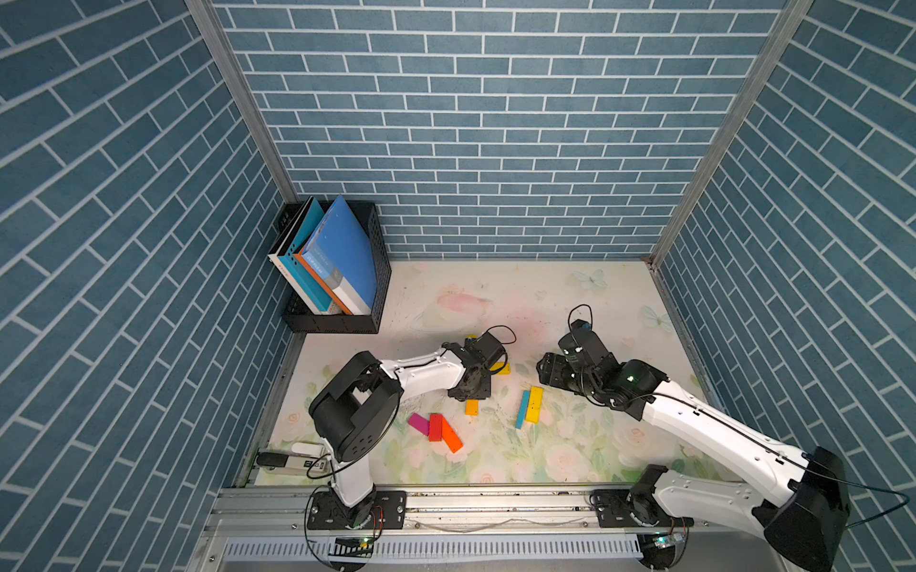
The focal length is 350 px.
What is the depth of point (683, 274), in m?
1.132
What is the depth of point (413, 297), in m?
1.131
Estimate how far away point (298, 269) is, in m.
0.853
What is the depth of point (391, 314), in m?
1.095
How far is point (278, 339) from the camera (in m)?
1.014
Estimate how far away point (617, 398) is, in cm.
54.1
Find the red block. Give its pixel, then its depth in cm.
(436, 429), 84.3 cm
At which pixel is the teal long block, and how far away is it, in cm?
(524, 403), 87.7 cm
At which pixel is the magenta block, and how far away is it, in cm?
(415, 421), 87.2 cm
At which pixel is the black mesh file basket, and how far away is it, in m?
(298, 314), 1.053 m
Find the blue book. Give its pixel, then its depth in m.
(341, 247), 0.981 m
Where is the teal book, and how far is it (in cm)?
(283, 254), 81.5 cm
